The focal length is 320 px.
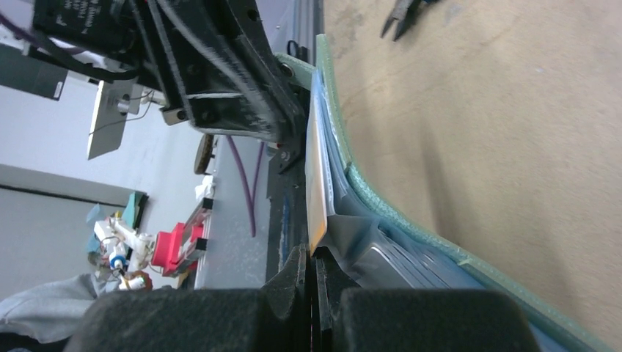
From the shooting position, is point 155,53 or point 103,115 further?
point 103,115

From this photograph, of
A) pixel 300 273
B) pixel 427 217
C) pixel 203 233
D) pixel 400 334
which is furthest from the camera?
pixel 203 233

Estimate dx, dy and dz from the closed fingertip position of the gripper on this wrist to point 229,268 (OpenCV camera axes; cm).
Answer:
(-15.3, 12.2, 42.4)

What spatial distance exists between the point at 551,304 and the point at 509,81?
0.123 m

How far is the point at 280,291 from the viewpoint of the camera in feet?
0.270

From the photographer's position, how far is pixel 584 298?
0.133 m

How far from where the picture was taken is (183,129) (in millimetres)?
2924

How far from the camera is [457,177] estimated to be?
0.667 ft

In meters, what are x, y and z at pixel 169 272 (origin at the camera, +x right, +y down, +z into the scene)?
(-0.475, 0.300, 1.025)

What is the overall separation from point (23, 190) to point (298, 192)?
2.966 metres

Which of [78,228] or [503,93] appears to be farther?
[78,228]

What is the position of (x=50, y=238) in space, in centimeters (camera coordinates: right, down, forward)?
(-201.2, 44.6, 237.5)

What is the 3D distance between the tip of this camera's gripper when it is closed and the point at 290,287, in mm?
61

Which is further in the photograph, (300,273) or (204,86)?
(204,86)

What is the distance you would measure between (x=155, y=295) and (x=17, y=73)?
137.2cm

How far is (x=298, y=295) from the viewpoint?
7.9cm

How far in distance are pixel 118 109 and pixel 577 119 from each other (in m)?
1.348

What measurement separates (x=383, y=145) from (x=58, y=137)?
3.045 meters

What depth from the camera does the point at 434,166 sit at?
22.2 cm

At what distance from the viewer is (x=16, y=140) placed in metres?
2.357

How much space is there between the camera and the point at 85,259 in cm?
242.8

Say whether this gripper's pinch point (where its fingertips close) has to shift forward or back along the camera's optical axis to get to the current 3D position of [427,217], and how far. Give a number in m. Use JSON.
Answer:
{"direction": "forward", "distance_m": 0.071}

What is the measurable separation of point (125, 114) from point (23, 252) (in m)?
1.936

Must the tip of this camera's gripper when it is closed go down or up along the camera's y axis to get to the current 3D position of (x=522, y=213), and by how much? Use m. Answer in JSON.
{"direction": "up", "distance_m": 0.019}

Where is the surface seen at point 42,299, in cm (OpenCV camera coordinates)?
(-89.2, 39.1, 102.5)

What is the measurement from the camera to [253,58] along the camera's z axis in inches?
7.50

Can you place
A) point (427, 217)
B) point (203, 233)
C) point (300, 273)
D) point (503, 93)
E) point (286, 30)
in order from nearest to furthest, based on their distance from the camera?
point (300, 273) → point (503, 93) → point (427, 217) → point (286, 30) → point (203, 233)
